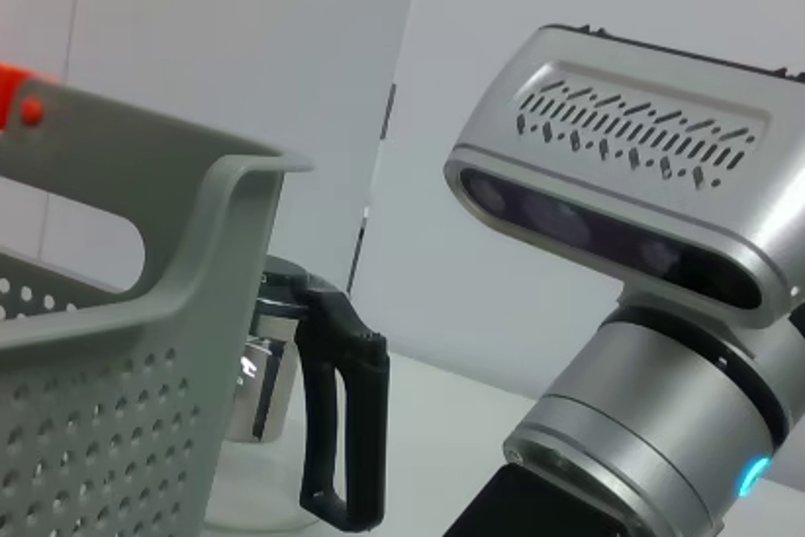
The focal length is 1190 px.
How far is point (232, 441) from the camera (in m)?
0.58
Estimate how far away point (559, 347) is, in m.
0.93
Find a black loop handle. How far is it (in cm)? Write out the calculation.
Position in the image: (331, 336)
Edge pixels: (342, 294), (342, 530)
Apparent span = 530 - 294 = 236 px
Real span ≈ 10.9 cm
Distance = focal length · real span / apparent span = 1190 · 10.9 / 236 = 55.0 cm
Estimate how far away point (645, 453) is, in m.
0.31
